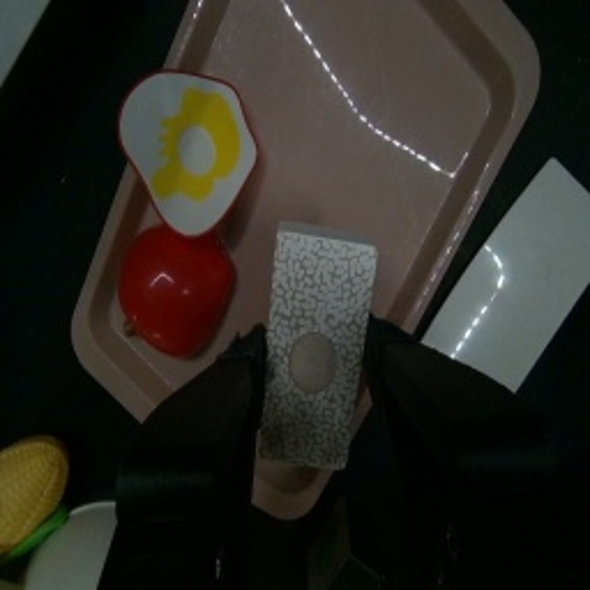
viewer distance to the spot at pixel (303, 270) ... 125mm.
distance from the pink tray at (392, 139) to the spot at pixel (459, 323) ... 87mm.
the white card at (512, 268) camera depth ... 202mm.
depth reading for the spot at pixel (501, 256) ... 201mm.
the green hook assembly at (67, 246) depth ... No green hook assembly visible.
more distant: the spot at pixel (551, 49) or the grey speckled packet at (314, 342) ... The spot at pixel (551, 49).
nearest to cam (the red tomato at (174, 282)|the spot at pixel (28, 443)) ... The red tomato at (174, 282).
